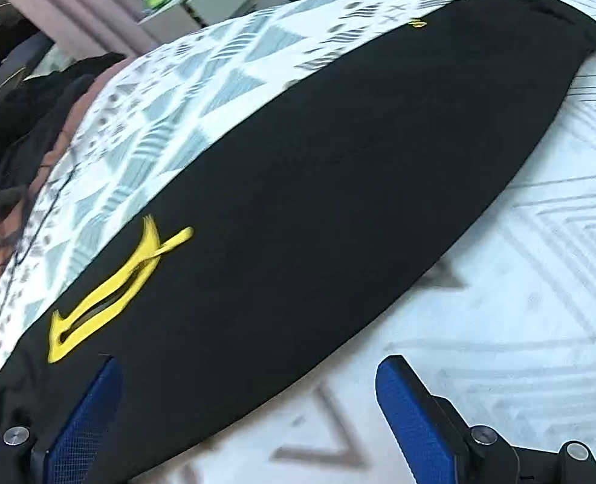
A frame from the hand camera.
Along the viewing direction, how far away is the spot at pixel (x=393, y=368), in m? 0.103 metres
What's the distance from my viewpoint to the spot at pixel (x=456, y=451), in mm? 68 millimetres
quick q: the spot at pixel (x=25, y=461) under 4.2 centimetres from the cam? No
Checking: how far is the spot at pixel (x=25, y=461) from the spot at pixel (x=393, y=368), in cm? 9.8 centimetres
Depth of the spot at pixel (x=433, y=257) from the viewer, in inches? 5.3 inches
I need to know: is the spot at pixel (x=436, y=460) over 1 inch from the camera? Yes
